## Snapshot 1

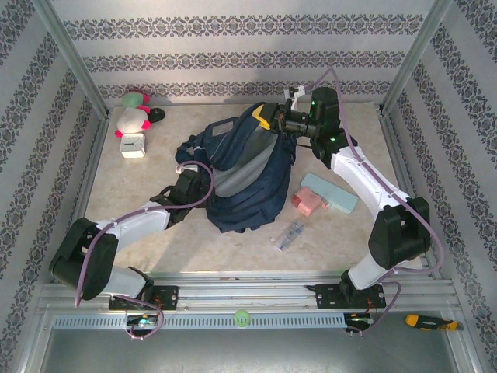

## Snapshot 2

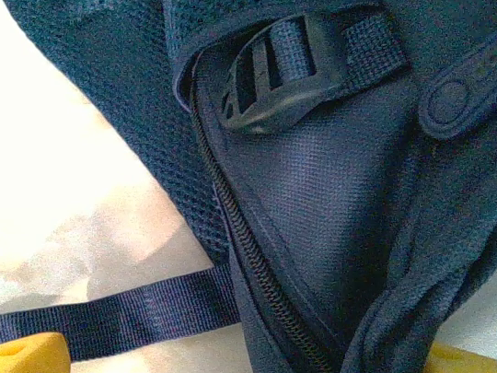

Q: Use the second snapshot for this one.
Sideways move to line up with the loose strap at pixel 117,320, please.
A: 4.4 centimeters left.
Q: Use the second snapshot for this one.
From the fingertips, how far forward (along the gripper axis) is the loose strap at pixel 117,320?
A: 4.6 centimeters.
